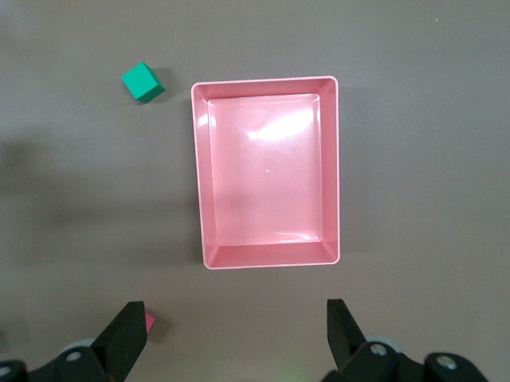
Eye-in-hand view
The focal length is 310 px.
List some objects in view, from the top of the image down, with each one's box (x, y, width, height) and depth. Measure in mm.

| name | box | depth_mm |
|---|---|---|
| green cube | [122, 62, 44, 41] | 552 |
| pink plastic tray | [191, 76, 148, 193] | 620 |

